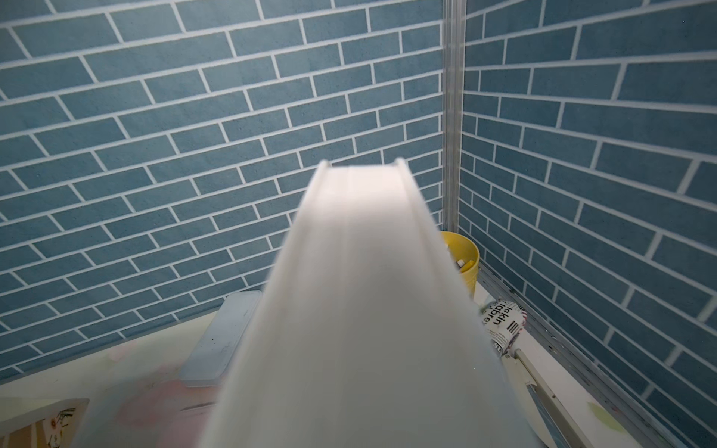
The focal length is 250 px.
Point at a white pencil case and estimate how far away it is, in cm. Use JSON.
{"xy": [220, 340], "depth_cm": 52.2}
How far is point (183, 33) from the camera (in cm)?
42.7
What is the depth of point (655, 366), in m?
0.342
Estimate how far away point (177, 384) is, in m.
0.490
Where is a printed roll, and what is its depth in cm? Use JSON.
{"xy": [504, 322], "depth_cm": 43.6}
